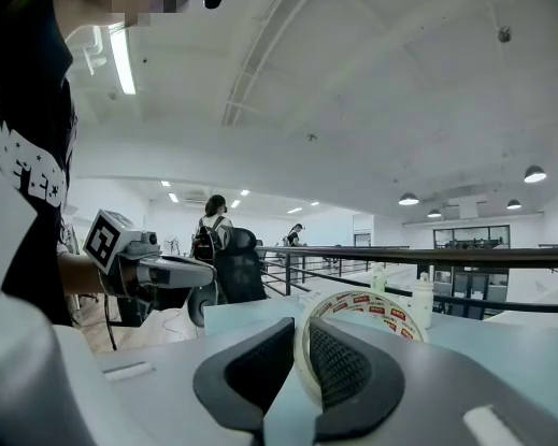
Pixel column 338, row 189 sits 414.5 cm from the camera.
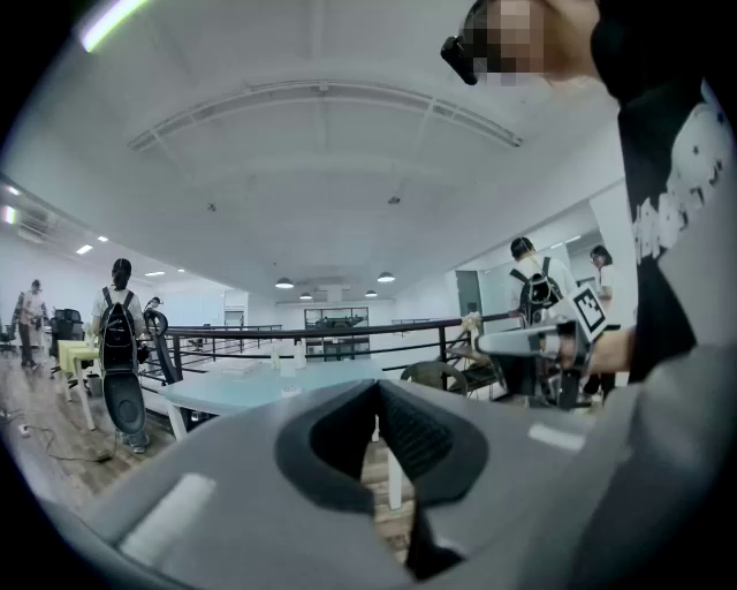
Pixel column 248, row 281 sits 485.4 cm from the camera.
